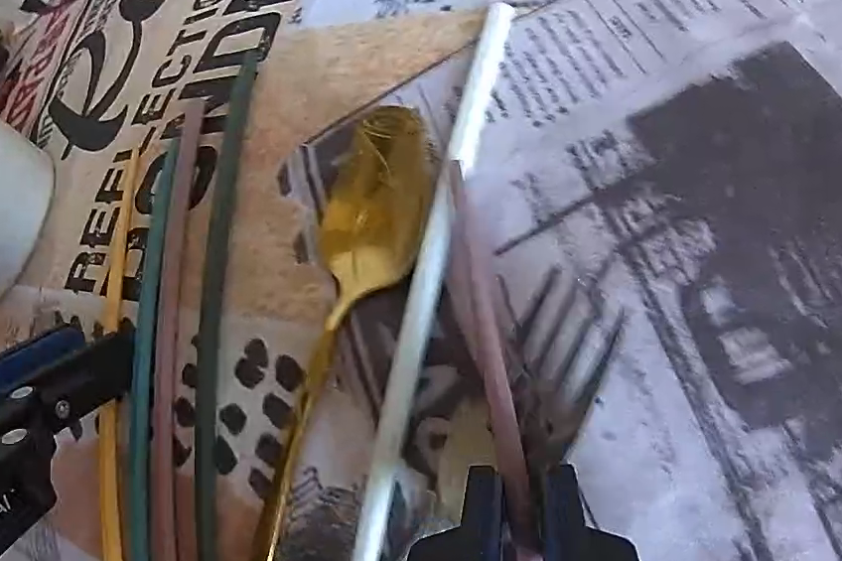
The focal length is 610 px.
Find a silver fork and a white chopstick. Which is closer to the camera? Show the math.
Silver fork: pixel (566, 341), depth ≈ 13.4 cm
White chopstick: pixel (493, 36), depth ≈ 16.5 cm
Depths: 13.4 < 16.5
Answer: silver fork
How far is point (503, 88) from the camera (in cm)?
16.1
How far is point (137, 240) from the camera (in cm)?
18.5
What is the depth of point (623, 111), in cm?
14.8
